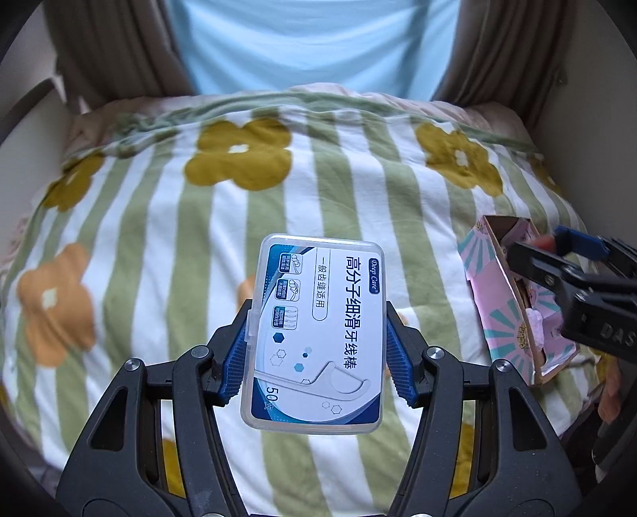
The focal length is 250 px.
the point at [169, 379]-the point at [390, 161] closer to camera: the point at [169, 379]
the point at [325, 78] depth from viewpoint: 0.808m
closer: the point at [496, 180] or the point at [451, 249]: the point at [451, 249]
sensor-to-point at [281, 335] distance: 0.093m
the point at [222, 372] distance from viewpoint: 0.069m
